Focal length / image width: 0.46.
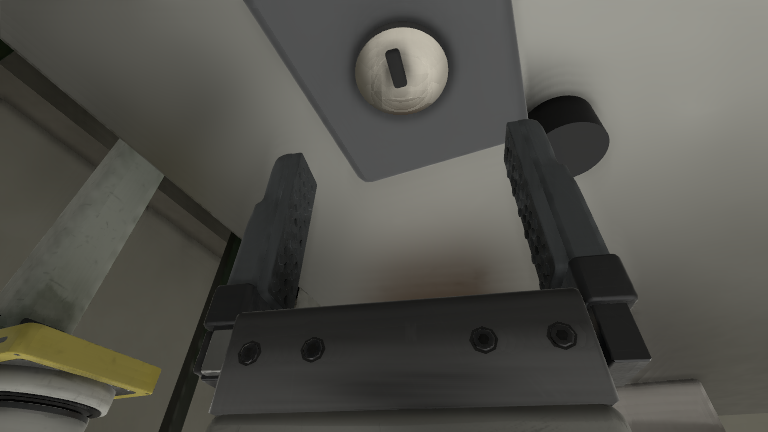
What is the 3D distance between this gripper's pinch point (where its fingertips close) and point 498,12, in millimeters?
128

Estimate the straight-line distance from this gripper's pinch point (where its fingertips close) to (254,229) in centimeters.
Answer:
5.6

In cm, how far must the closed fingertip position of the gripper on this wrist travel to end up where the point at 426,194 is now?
28.3

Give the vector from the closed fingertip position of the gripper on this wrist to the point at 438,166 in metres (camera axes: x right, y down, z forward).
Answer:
(0.050, -0.030, 0.247)

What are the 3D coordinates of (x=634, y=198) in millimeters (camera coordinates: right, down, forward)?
(281, -20, 407)

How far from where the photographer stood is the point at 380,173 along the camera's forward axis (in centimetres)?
29.3

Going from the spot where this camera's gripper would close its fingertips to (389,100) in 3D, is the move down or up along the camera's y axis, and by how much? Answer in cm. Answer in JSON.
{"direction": "up", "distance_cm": 5.0}

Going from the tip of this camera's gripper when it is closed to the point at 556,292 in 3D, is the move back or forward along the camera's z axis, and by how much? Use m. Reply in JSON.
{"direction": "back", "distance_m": 0.062}

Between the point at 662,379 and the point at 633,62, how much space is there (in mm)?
953

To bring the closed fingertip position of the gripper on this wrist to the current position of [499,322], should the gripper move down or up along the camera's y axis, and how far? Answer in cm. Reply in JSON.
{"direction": "down", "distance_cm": 4.0}

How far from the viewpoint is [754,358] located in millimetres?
782

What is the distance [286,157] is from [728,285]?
2.328ft

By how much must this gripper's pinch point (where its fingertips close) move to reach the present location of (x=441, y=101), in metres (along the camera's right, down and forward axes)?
(0.031, -0.055, 0.113)

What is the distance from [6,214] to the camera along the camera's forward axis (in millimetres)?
1136

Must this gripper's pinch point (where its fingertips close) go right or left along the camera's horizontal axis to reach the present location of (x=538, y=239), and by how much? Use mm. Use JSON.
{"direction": "right", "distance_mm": 32}

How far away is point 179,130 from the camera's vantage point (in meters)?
0.347

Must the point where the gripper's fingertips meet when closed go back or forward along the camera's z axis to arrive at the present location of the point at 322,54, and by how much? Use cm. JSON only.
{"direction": "forward", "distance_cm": 9.0}

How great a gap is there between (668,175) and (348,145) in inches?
13.46

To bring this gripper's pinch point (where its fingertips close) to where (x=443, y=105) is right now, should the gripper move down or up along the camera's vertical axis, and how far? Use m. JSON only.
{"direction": "up", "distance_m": 0.053}

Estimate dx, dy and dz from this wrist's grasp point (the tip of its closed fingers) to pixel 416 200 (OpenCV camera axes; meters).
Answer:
(0.030, 0.004, 0.288)
